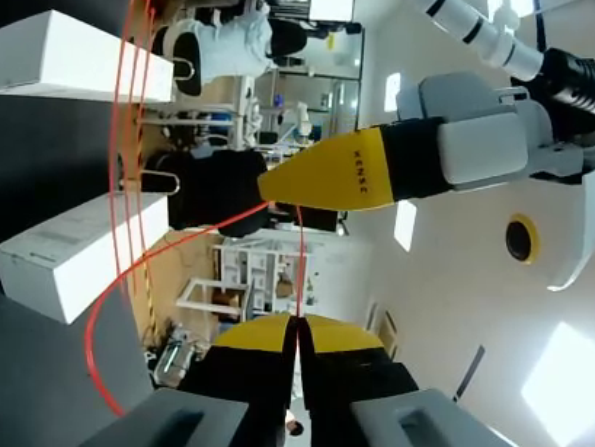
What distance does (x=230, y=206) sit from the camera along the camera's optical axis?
1430mm

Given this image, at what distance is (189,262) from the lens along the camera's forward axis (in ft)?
11.31

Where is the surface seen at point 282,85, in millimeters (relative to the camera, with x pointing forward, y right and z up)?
(5295, -276, 2556)

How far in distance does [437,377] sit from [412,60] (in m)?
3.99

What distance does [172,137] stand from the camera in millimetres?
2466

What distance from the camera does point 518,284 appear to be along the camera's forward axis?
166.5cm

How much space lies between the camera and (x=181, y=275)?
3140mm

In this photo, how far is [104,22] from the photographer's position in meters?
0.32

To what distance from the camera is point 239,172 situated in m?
1.41

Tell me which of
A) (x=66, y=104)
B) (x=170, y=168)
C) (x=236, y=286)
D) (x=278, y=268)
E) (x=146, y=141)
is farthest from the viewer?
(x=278, y=268)

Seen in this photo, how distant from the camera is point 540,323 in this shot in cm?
138.6

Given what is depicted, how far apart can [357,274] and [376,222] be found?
3.148 feet

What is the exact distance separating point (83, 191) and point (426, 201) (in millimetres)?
3384

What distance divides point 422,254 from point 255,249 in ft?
8.29

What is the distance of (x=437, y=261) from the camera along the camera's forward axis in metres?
2.92

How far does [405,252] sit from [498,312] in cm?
195.6

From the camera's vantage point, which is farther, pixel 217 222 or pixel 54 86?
pixel 217 222

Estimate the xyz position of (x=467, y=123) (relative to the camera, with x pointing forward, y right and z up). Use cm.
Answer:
(8.4, 5.5, 3.1)

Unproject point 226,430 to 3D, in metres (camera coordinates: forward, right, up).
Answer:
(0.060, -0.017, -0.050)

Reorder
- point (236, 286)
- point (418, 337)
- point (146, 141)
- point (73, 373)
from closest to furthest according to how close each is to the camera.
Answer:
point (73, 373) < point (146, 141) < point (418, 337) < point (236, 286)

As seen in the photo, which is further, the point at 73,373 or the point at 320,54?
the point at 320,54

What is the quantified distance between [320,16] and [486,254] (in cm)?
227.7
